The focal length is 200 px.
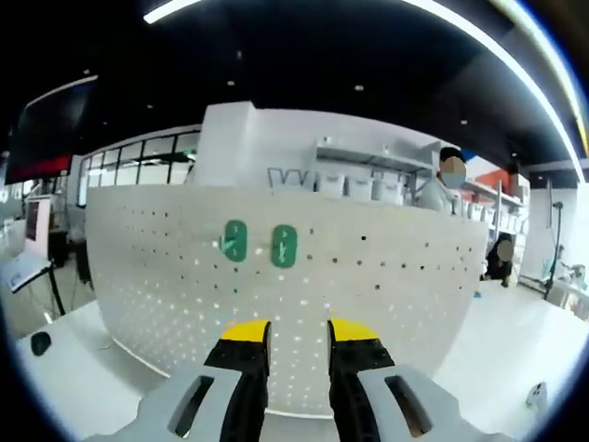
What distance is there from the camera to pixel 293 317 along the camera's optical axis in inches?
8.00

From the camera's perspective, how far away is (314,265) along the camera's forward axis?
0.20m

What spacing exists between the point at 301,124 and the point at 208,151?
135.6 cm

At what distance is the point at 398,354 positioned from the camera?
0.19 meters

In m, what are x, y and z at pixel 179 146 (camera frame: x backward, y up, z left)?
(-3.256, 1.506, 2.302)

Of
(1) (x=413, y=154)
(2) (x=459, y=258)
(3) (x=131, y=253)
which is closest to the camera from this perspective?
(2) (x=459, y=258)

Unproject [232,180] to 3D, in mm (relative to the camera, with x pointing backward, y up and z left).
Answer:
(-2486, 533, 823)

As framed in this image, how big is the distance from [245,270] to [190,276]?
78 millimetres

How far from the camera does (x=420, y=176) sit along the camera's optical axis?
2.44m

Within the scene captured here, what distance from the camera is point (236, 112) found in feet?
7.97

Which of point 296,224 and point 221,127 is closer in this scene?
point 296,224

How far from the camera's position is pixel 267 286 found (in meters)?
0.20

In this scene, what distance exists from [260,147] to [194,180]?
3.403 feet

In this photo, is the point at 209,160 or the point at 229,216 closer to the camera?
the point at 229,216

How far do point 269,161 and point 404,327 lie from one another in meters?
2.69

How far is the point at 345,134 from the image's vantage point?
8.303 feet

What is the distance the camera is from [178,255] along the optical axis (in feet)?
0.70
